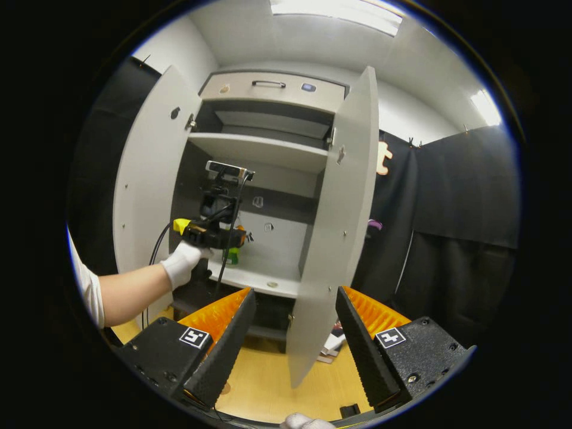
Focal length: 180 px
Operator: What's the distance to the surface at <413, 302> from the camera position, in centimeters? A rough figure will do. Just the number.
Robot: 75
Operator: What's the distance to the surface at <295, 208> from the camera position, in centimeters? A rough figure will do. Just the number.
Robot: 74
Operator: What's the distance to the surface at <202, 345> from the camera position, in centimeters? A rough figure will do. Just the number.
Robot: 5
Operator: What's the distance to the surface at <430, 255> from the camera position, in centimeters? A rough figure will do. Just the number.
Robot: 76
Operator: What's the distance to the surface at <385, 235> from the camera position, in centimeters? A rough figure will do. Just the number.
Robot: 95
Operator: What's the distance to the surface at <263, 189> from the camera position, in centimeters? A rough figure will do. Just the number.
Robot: 74
